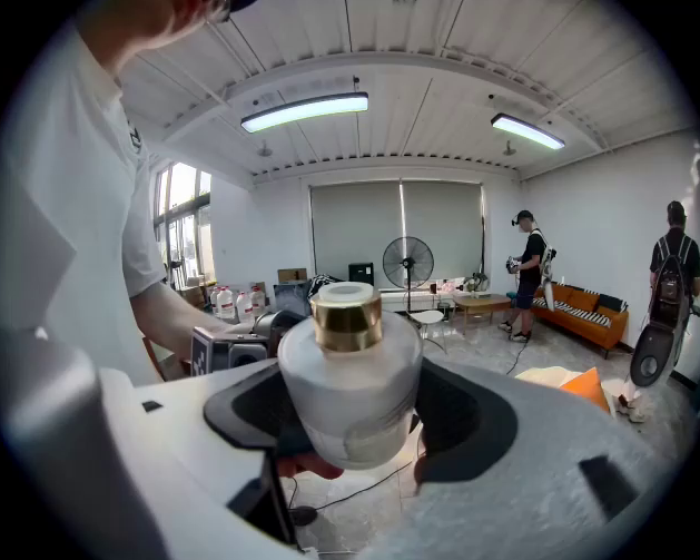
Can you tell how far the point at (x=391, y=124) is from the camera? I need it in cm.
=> 166.9 centimeters
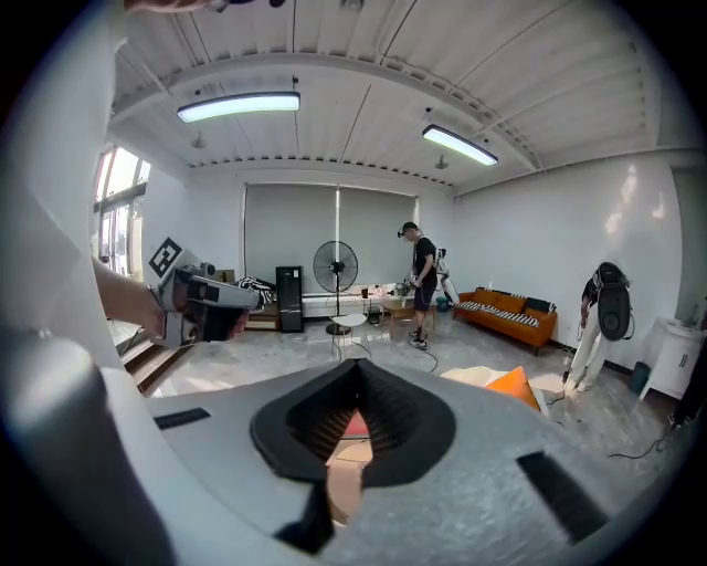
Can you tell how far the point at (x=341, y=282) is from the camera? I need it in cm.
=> 266.0 centimeters
